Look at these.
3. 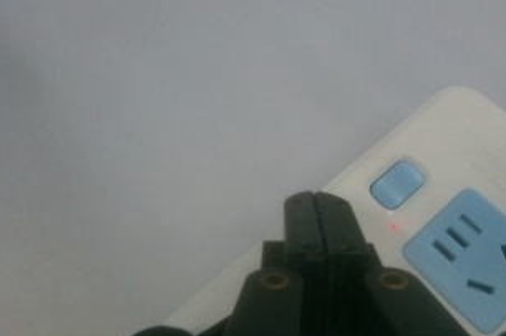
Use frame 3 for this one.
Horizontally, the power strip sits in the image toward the right.
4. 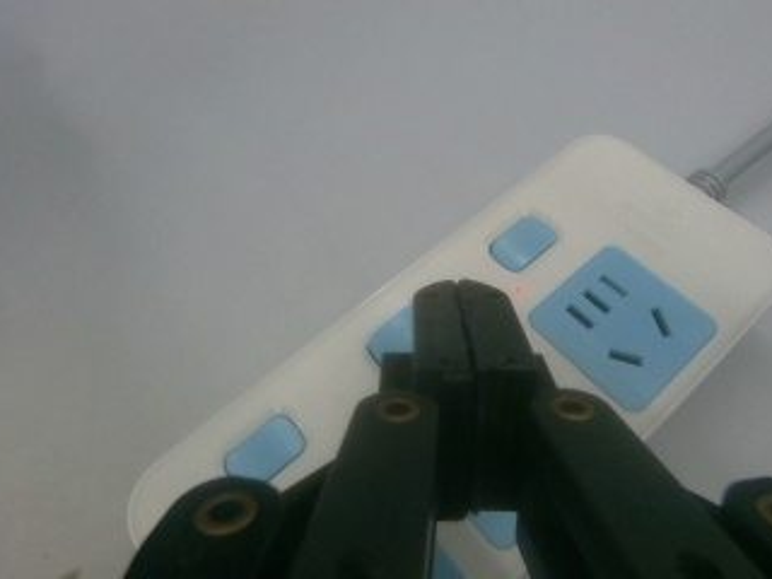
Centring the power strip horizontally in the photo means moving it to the left.
